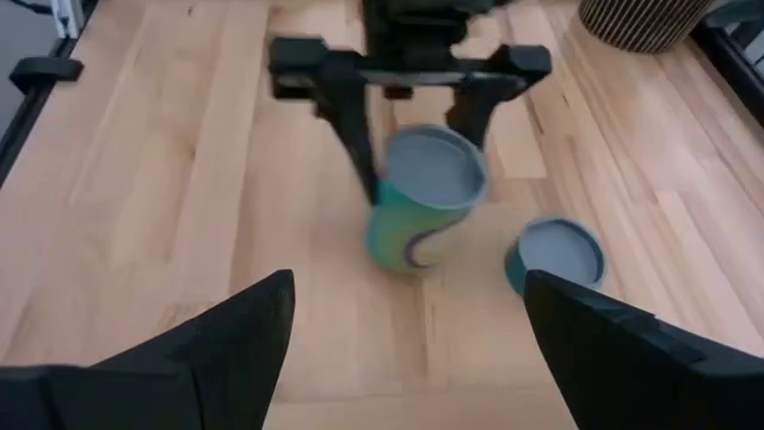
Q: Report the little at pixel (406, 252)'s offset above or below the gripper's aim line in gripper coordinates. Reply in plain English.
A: The TCP, moving up or down in the gripper frame to center on the little at pixel (406, 252), needs to go 60 millimeters down.
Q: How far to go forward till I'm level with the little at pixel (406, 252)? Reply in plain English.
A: The forward distance from the fingertips along the tool axis to the little at pixel (406, 252) is 145 millimeters.
